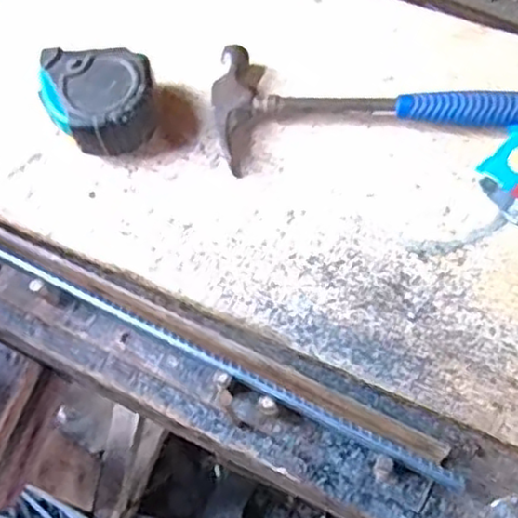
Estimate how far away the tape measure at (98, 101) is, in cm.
52.0
